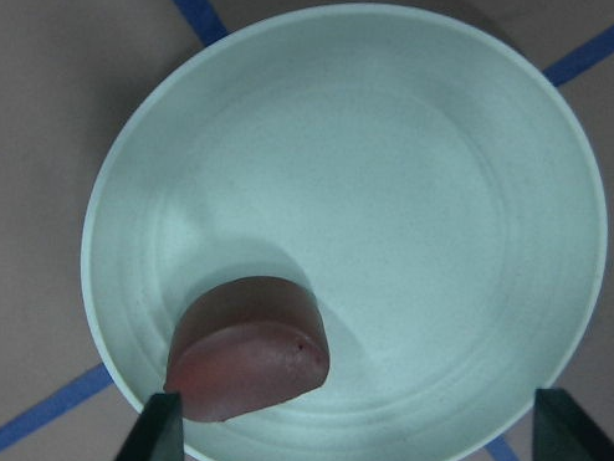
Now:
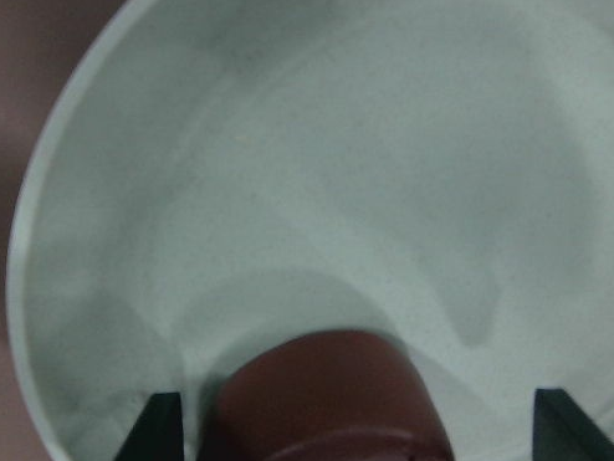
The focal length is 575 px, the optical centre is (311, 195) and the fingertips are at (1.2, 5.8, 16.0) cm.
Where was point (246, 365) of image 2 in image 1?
[208, 291]
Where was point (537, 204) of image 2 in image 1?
[405, 215]
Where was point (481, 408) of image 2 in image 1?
[363, 354]
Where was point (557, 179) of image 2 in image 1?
[418, 201]
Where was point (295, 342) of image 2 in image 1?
[241, 278]
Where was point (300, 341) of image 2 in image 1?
[246, 279]
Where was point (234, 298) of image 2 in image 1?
[210, 247]
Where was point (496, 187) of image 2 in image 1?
[379, 200]
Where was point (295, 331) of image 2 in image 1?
[245, 274]
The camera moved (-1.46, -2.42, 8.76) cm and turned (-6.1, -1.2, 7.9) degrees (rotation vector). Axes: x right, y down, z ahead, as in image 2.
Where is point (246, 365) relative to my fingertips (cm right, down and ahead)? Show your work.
In image 1: (208, 291)
Lens distortion: small
Without the rotation = (208, 291) rotated by (6.1, 1.2, -7.9) degrees = (231, 241)
Shift in y = 241 - 365 = -124 px
Pixels from centre = 241 - 195 = 46 px
Depth = (focal length · move down - pixels from centre · move ahead) / shift = (575 · (-2.42) - 46 · 8.76) / (-124) = (-1391.5 - 402.96) / (-124) = -1794.46 / (-124) = 14.5 cm
Right of the camera = (x - centre x) · depth / focal length = (246 - 311) · 14.5 / 575 = -1.6 cm
Down from the camera = (y - centre y) · depth / focal length = (365 - 195) · 14.5 / 575 = 4.3 cm
Offset = (right, down, depth) - fingertips = (-1.6, 4.3, 14.5) - (1.2, 5.8, 16.0) = (-2.8, -1.5, -1.5) cm
Would closing now pinch that exact spot? maybe
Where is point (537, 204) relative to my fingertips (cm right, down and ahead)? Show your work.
In image 1: (405, 215)
Lens distortion: small
Without the rotation = (405, 215) rotated by (6.1, 1.2, -7.9) degrees = (415, 140)
Shift in x = 415 - 537 = -122 px
Pixels from centre = 415 - 311 = 104 px
Depth = (focal length · move right - pixels from centre · move ahead) / shift = (575 · (-1.46) - 104 · 8.76) / (-122) = (-839.5 - 911.04) / (-122) = -1750.54 / (-122) = 14.3 cm
Right of the camera = (x - centre x) · depth / focal length = (537 - 311) · 14.3 / 575 = 5.6 cm
Down from the camera = (y - centre y) · depth / focal length = (204 - 195) · 14.3 / 575 = 0.2 cm
Offset = (right, down, depth) - fingertips = (5.6, 0.2, 14.3) - (1.2, 5.8, 16.0) = (4.4, -5.6, -1.7) cm
Would closing now pinch that exact spot? no
